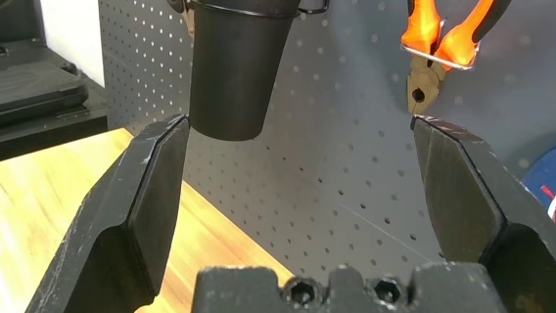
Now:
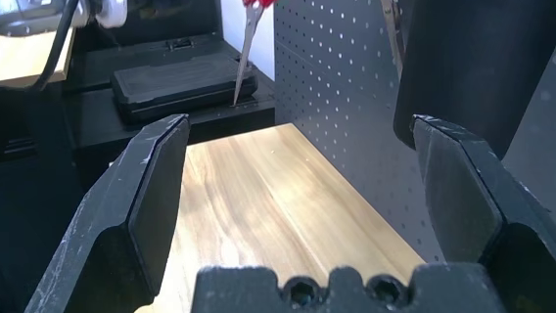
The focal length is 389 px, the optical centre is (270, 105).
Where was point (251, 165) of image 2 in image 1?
[84, 170]
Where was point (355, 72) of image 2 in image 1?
[175, 79]
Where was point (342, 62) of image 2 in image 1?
[163, 70]
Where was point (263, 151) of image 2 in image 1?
[99, 157]
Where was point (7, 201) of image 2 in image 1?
out of view
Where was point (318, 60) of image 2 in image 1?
[144, 68]
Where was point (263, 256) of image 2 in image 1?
hidden
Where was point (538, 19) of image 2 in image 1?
[264, 46]
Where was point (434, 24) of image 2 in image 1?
[206, 49]
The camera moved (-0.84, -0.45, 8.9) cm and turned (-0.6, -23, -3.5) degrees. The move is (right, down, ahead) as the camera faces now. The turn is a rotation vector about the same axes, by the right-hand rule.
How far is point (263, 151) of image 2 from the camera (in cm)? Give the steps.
In image 1: (99, 157)
Lens distortion: small
With the camera's turn undone = (99, 157) rotated by (0.6, 23, 3.5) degrees = (263, 143)
Disparity in y = 143 - 151 = -8 px, too small to triangulate
Estimated depth ≈ 57.4 cm
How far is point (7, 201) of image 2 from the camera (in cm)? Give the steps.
In image 1: out of view, so can't triangulate
Estimated depth ≈ 74.9 cm
